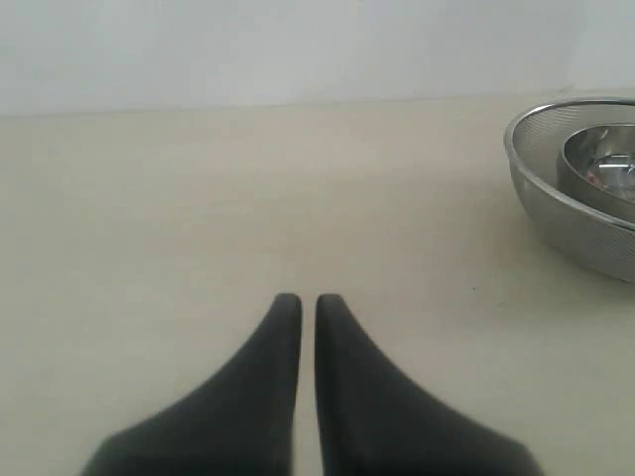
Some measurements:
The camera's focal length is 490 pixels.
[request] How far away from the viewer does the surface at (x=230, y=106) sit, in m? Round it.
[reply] 0.66 m
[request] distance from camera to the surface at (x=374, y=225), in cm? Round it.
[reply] 42 cm
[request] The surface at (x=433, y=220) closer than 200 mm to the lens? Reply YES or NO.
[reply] NO
